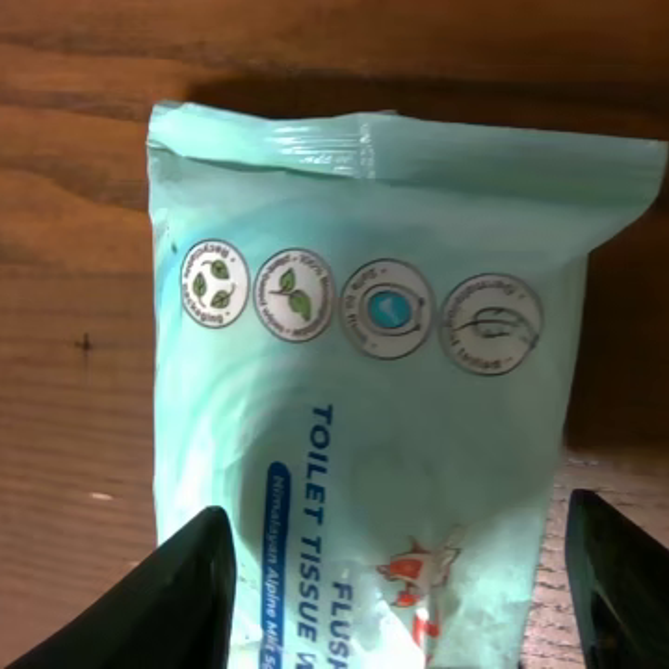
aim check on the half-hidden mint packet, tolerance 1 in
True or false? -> False.
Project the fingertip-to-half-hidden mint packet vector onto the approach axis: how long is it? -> Still 0.6 in.
